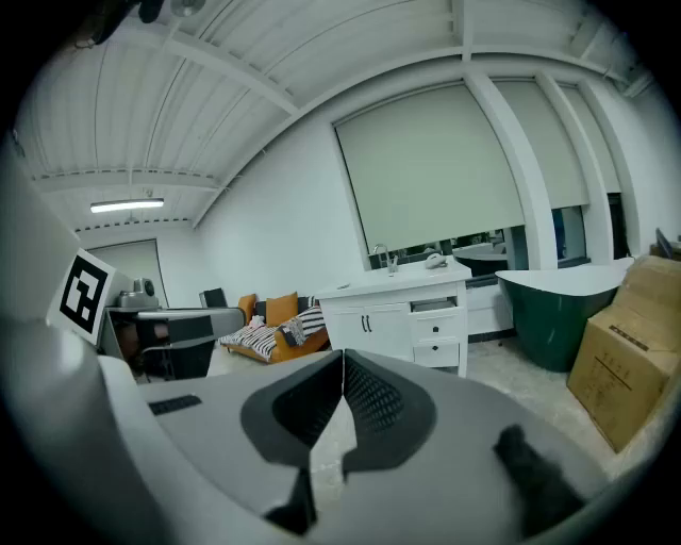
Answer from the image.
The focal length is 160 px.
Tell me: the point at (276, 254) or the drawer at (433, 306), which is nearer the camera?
The drawer at (433, 306)
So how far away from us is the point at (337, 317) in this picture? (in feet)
About 3.9 feet
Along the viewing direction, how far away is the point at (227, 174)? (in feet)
About 6.8 feet
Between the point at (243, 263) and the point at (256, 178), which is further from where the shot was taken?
The point at (243, 263)
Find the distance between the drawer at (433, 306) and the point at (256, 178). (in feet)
About 8.8 feet
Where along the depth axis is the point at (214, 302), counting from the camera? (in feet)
About 9.3 feet
